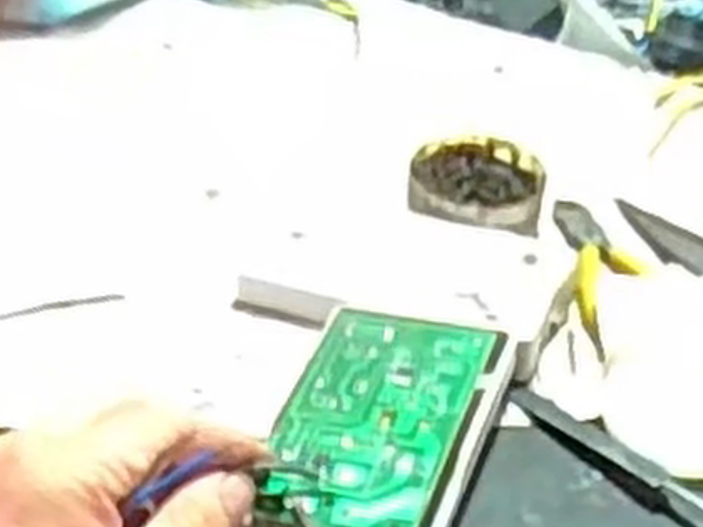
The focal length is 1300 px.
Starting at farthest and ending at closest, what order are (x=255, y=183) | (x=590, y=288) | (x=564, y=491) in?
(x=255, y=183), (x=590, y=288), (x=564, y=491)

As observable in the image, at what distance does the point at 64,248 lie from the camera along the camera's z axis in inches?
20.23

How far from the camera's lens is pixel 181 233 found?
1.723 ft

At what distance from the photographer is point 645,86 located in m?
0.595

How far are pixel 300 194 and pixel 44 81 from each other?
0.594 ft

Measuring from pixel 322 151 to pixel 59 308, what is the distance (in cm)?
15.0

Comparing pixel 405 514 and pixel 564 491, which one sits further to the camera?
pixel 564 491

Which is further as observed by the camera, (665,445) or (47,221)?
(47,221)

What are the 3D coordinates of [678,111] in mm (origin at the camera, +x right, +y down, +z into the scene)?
(140, -65, 582)

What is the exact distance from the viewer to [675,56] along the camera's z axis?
2.012ft

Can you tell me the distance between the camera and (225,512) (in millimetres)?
353

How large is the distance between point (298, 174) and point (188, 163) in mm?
53

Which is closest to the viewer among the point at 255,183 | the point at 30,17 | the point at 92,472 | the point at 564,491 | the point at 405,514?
the point at 92,472

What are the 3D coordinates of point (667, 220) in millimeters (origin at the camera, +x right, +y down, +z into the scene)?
(123, -17, 529)

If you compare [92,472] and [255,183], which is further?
[255,183]

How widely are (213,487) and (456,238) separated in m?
0.177

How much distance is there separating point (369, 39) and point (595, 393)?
26.2 cm

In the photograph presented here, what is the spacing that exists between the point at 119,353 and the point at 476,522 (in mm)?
147

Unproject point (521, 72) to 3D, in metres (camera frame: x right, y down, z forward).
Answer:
(0.077, -0.087, 0.612)

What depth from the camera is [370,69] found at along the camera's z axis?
63.0cm

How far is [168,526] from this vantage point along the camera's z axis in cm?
33.8

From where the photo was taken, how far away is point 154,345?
46.9cm

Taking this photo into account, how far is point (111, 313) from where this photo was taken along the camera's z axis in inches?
19.05
